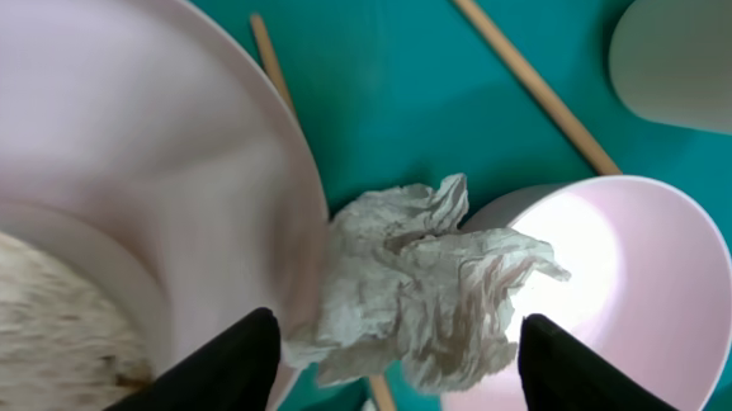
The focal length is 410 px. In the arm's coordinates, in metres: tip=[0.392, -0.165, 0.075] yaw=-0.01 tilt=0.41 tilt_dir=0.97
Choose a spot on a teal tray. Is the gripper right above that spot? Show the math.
Teal tray: at (418, 113)
Where the gripper would land: (387, 309)
Offset right in the picture ~ 0.024 m
Offset up in the picture ~ 0.053 m
Picture right, in the arm's axes = (cos(yaw), sin(yaw)) = (cos(-0.01), sin(-0.01)) = (1.000, -0.010)
Picture up, in the arm's axes = (-sin(yaw), cos(yaw)) = (0.010, 1.000)
Move = offset right * picture right + offset up * picture up = 0.024 * (1.000, -0.010) + 0.053 * (0.010, 1.000) = (0.025, 0.053) m
Goal = tip + move = (0.392, -0.165) + (0.025, 0.053) = (0.417, -0.112) m
Length of the move = sqrt(0.025**2 + 0.053**2) = 0.059 m
Lined up (within 0.02 m)? 0.059 >= 0.02, so no
